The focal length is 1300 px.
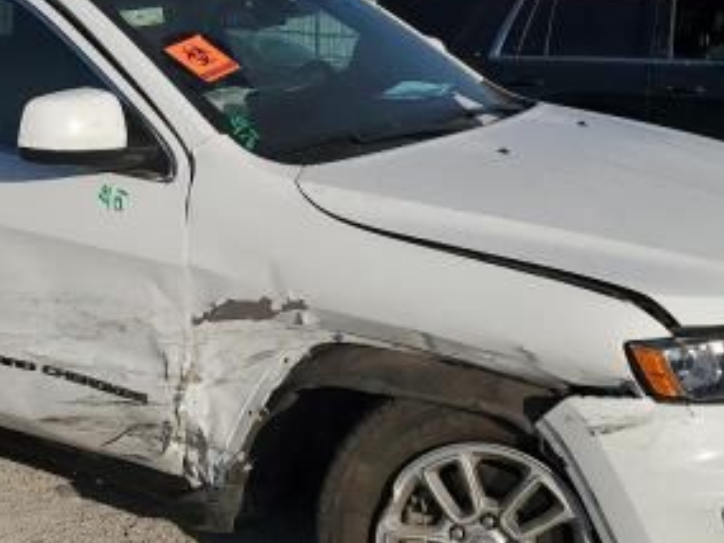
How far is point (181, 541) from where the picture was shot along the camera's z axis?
4.03 m

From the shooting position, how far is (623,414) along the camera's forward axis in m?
2.83

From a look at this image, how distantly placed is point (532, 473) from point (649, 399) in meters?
0.36

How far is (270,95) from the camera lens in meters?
3.71

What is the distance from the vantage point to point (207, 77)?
3594 mm

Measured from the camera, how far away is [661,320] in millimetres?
2823

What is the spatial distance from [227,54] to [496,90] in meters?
1.20

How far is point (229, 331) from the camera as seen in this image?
3.27 metres

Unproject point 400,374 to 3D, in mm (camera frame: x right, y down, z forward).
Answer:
(87, 240, 3050)

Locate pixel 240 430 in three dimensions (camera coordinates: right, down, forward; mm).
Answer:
(-312, 405, 3296)

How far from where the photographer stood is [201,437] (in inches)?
132

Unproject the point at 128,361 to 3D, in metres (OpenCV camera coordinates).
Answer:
(-0.63, 0.24, 3.44)

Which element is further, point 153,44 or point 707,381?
point 153,44

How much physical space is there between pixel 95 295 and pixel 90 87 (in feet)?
1.92

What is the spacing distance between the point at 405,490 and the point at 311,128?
3.52ft

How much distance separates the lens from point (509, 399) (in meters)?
2.94

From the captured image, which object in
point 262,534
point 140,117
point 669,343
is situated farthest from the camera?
point 262,534

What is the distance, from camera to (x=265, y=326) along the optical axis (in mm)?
3213

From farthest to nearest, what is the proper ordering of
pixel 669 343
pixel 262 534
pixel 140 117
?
pixel 262 534, pixel 140 117, pixel 669 343

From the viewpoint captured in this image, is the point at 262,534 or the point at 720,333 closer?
the point at 720,333

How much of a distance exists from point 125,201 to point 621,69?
587 cm

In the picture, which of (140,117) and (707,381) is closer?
(707,381)

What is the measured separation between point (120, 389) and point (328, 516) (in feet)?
2.22
